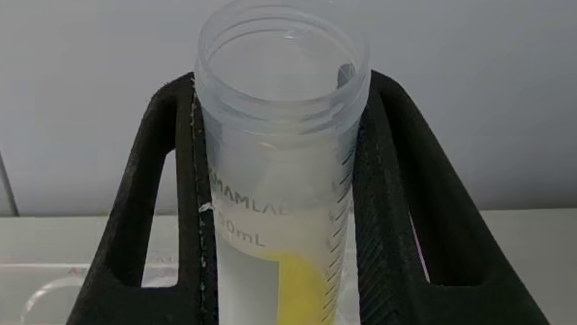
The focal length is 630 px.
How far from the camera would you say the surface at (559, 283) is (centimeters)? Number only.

33.2

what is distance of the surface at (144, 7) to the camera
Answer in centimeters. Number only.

28.6

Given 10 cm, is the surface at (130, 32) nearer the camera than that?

no

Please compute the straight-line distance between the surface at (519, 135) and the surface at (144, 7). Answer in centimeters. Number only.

21.2

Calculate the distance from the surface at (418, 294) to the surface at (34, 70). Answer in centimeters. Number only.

25.1

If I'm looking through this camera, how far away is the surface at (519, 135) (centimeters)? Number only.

35.7

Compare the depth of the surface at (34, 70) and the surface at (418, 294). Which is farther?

surface at (34, 70)

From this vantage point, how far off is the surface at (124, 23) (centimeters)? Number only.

29.0

